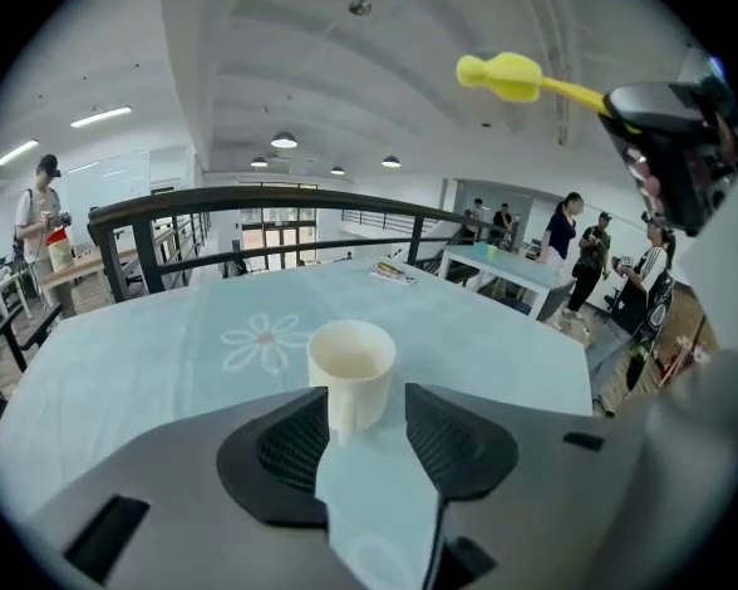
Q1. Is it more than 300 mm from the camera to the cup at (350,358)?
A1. no

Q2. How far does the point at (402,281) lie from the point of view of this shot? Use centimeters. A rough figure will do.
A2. 56 cm

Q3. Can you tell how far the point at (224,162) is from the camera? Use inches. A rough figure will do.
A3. 148 in

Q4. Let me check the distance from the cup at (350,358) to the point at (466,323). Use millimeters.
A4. 313 mm

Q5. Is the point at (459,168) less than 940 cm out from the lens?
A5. yes

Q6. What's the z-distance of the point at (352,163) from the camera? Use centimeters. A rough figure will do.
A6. 552 cm

